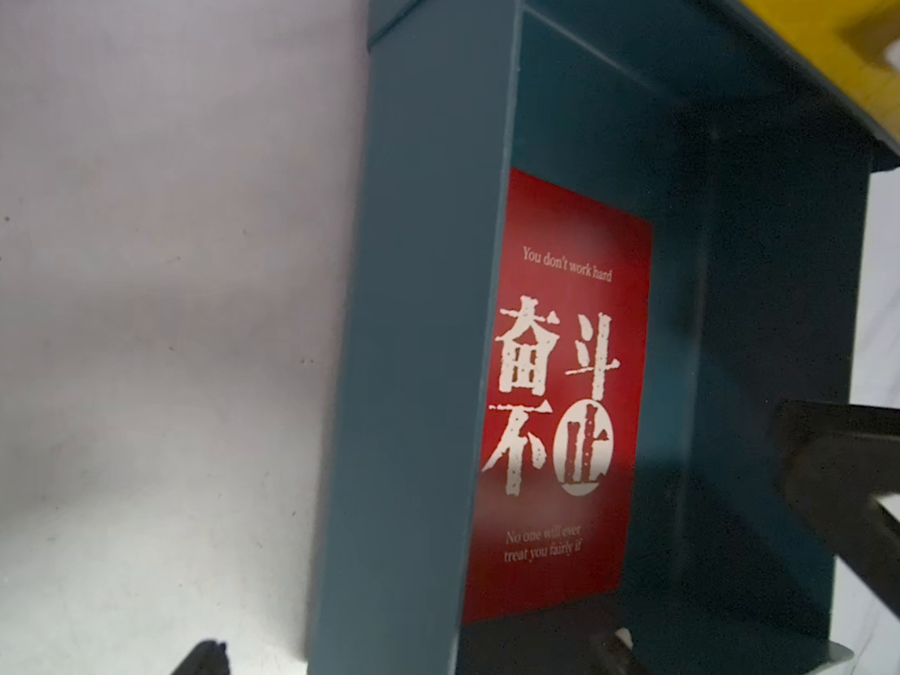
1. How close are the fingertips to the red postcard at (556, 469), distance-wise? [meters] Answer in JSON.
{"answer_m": 0.12}
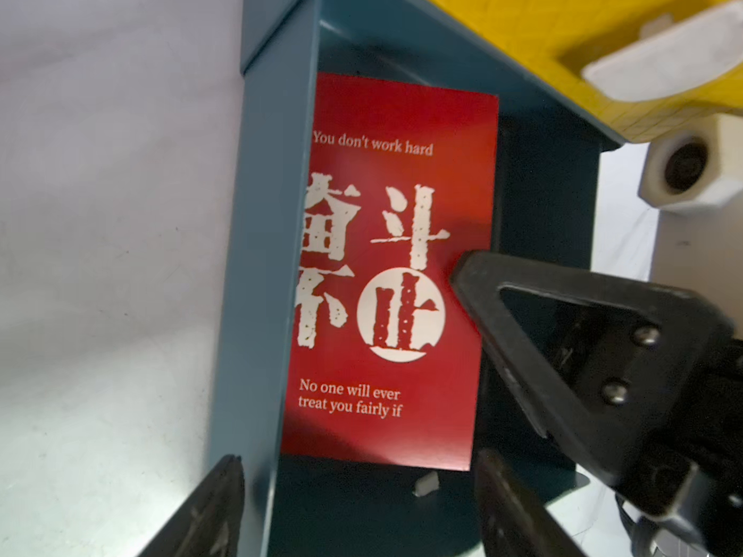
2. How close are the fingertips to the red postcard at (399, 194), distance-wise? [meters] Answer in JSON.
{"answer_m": 0.10}
